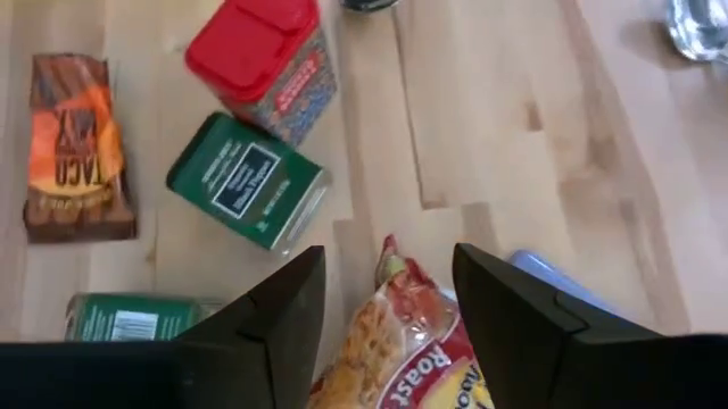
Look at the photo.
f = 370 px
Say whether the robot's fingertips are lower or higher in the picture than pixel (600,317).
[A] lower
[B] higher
B
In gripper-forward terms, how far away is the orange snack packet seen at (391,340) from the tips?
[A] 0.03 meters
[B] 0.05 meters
B
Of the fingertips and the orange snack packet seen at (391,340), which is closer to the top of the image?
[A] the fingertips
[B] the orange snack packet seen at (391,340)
A
